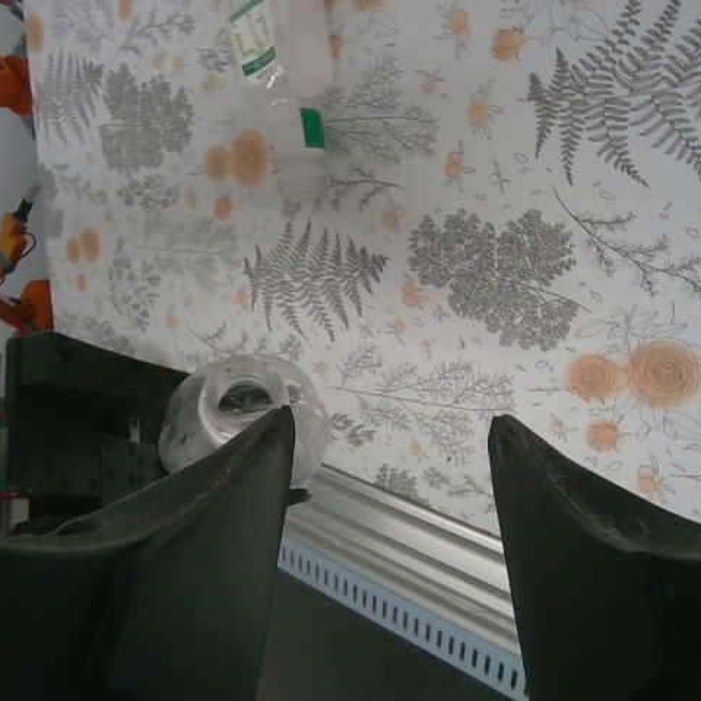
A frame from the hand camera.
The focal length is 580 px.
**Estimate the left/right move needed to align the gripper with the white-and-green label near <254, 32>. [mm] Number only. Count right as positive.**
-96

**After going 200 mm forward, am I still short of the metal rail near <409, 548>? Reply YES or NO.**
NO

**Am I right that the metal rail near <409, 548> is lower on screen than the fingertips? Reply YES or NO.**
YES

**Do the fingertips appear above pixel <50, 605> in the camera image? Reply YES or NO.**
YES

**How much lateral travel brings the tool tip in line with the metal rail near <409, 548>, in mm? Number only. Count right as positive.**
+11

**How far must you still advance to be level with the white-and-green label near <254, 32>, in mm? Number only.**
326

